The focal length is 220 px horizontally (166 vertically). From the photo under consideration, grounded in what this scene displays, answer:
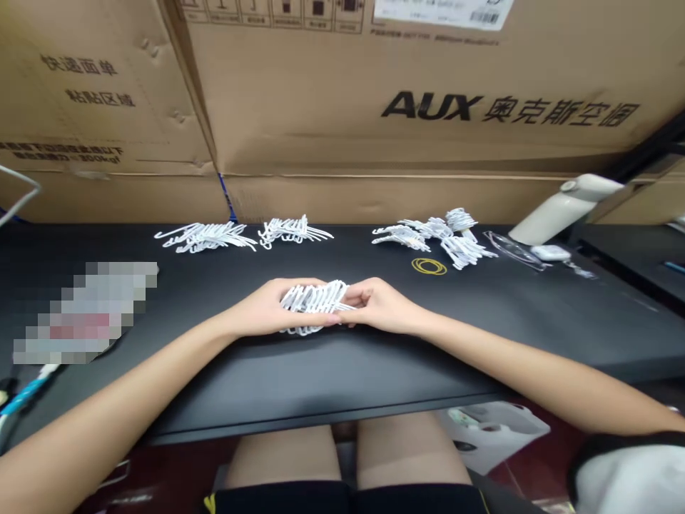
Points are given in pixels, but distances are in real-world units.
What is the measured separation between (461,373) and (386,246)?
10.83 inches

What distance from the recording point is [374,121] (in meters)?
0.307

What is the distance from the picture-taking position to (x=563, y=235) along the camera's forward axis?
537 millimetres

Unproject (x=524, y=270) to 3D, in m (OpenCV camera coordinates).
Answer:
(0.337, 0.035, 0.438)

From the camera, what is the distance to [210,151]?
1.053 feet

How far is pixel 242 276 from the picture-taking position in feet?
1.135

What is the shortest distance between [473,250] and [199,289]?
1.468ft

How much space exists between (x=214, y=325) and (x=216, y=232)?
0.742 ft

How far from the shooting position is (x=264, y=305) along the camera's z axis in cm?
22.8

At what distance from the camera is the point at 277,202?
413 millimetres

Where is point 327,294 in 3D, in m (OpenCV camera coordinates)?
(-0.016, 0.054, 0.241)

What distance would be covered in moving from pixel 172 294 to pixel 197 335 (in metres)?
0.154

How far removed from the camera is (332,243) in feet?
1.381

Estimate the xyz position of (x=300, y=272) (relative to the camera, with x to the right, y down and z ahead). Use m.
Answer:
(-0.071, 0.034, 0.369)

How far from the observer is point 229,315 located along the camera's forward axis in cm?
21.6

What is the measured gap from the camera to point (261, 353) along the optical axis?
24.8 centimetres

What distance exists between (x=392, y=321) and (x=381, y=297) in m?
0.034
